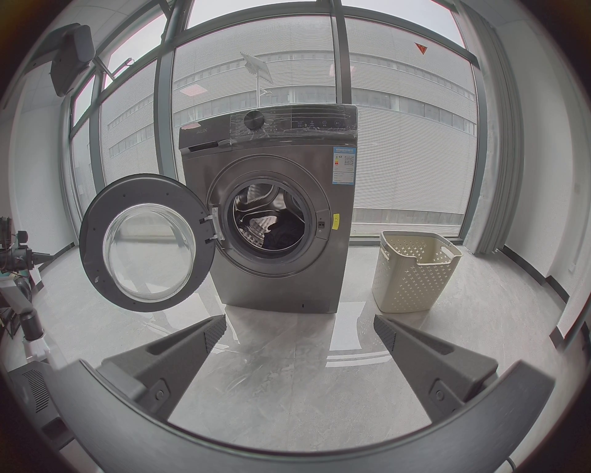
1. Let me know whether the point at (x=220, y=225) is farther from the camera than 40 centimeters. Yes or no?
yes
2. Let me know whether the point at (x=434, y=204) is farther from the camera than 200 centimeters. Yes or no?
no
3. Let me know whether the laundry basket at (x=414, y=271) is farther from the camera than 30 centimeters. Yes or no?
yes
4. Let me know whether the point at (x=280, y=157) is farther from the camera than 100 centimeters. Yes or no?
no
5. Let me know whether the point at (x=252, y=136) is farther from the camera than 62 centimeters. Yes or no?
no
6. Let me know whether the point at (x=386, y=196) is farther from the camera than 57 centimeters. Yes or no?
yes
